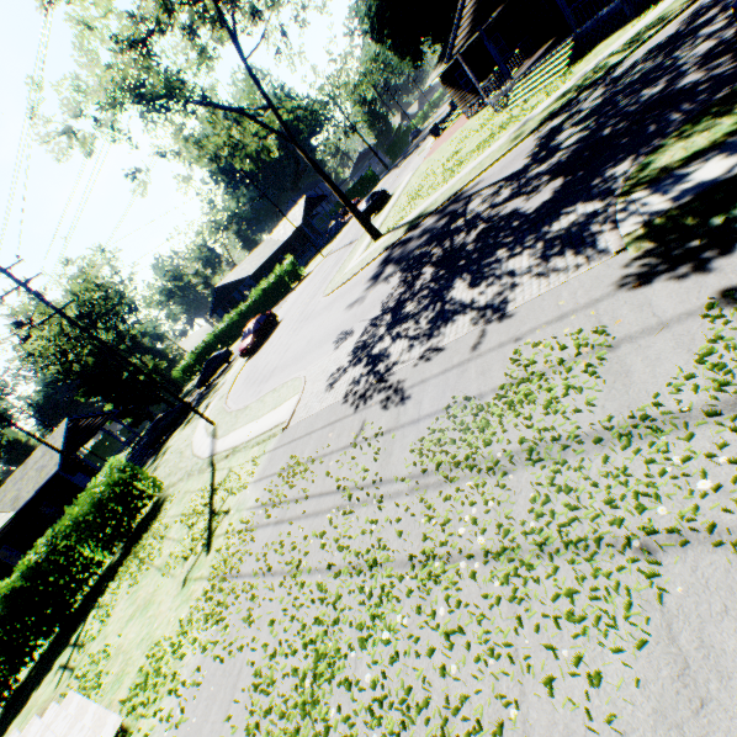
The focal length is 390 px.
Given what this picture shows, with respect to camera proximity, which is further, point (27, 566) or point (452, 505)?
point (27, 566)

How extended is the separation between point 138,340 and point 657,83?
82.8 m

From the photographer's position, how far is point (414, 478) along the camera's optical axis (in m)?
6.26

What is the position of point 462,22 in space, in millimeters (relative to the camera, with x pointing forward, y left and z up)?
(22536, -5423, 19851)

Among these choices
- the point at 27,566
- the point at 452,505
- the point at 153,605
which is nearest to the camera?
the point at 452,505

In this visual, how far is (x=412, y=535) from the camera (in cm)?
545

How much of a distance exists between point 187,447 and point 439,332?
61.7 feet

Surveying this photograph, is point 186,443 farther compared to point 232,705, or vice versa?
point 186,443

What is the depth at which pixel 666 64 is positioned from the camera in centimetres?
1055

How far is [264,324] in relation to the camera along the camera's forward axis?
106 feet

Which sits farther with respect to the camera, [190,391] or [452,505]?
[190,391]

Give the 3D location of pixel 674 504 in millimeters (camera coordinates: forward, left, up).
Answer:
(3410, -2689, -1194)

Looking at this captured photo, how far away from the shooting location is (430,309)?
34.3 feet

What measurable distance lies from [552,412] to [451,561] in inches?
88.7

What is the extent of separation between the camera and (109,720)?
7661 mm

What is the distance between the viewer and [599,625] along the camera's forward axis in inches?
127

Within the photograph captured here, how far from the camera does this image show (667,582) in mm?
3086

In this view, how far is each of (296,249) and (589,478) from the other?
61.8 meters

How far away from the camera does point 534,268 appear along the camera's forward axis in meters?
8.01

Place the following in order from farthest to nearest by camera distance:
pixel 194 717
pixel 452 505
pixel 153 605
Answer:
1. pixel 153 605
2. pixel 194 717
3. pixel 452 505

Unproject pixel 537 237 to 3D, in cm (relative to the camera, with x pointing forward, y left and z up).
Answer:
(888, -385, 298)

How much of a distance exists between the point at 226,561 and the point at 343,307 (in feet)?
41.1

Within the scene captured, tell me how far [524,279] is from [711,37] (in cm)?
844
